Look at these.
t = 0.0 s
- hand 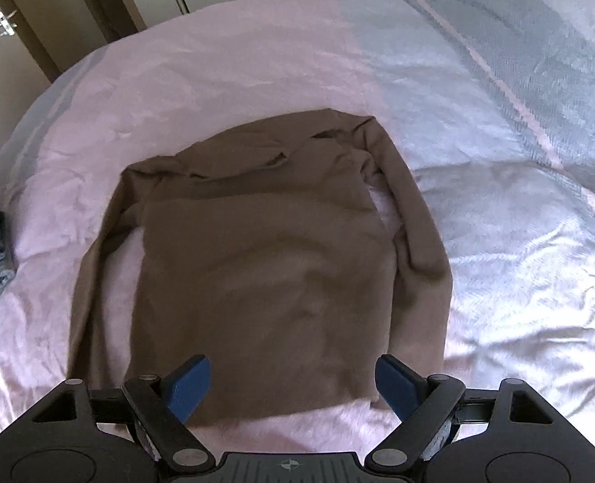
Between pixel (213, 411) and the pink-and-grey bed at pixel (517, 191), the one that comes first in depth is pixel (213, 411).
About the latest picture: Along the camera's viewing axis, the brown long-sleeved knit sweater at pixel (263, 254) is 0.404 m out.
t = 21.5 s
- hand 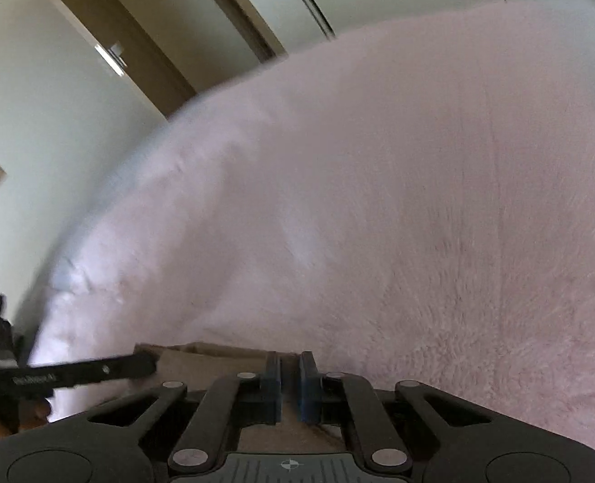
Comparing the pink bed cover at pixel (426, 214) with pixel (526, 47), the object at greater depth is pixel (526, 47).
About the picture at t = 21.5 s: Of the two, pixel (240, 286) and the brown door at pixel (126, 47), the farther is the brown door at pixel (126, 47).
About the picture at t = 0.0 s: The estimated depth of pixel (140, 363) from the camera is 0.348 m.
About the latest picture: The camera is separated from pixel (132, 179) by 0.749 m.
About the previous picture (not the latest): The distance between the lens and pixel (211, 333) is 0.356 m.
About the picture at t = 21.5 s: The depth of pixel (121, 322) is 0.354 m.
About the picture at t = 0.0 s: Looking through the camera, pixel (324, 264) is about 0.380 m away.
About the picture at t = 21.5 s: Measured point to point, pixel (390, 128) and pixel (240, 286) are 0.202 m apart.
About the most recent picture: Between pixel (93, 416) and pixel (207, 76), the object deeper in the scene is pixel (207, 76).
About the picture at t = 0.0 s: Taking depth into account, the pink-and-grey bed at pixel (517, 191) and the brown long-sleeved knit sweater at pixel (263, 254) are 0.352 m apart.
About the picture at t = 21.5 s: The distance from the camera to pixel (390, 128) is 0.307 m.
